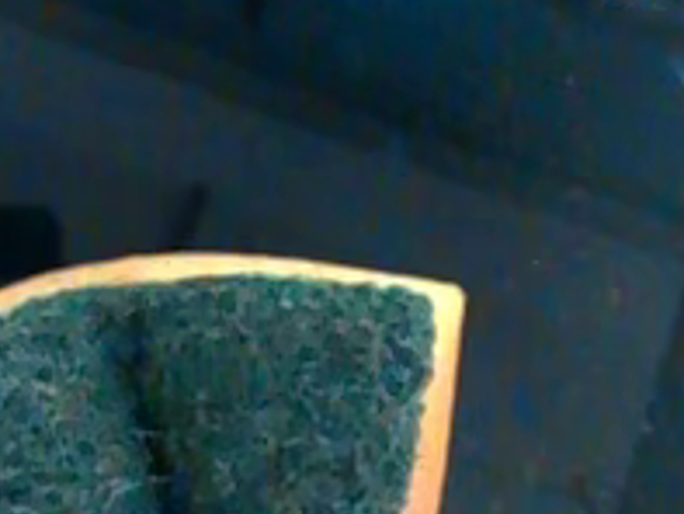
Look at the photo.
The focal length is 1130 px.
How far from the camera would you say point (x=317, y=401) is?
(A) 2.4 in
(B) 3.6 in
B
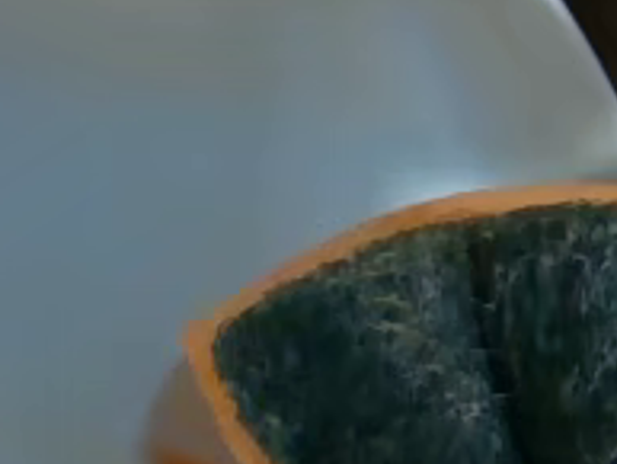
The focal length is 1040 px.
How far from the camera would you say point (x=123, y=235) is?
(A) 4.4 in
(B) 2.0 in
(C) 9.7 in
A
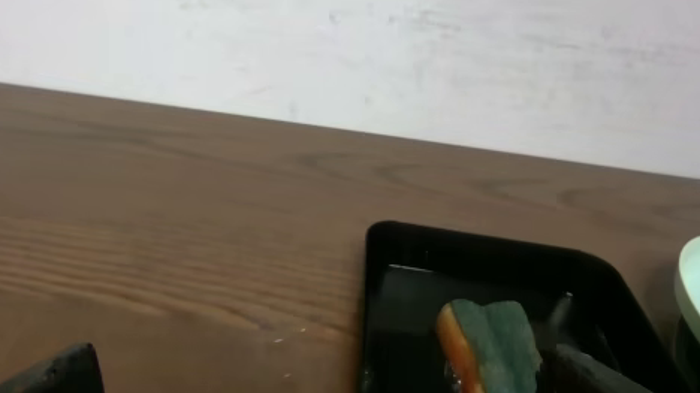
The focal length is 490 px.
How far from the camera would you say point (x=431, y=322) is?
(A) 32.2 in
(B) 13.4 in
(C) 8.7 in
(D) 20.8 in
B
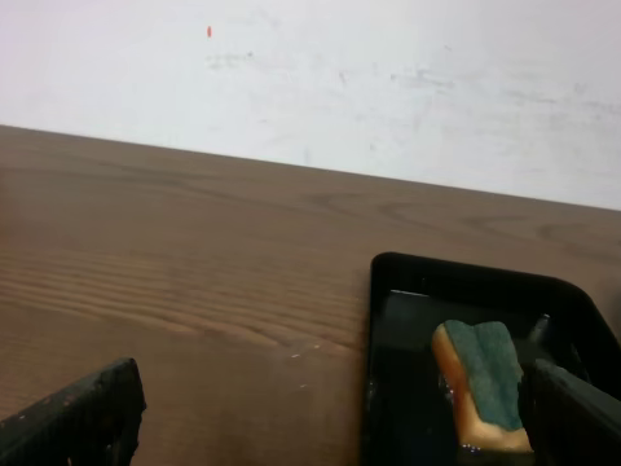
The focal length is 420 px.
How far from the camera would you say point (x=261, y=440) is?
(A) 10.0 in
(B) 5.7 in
A
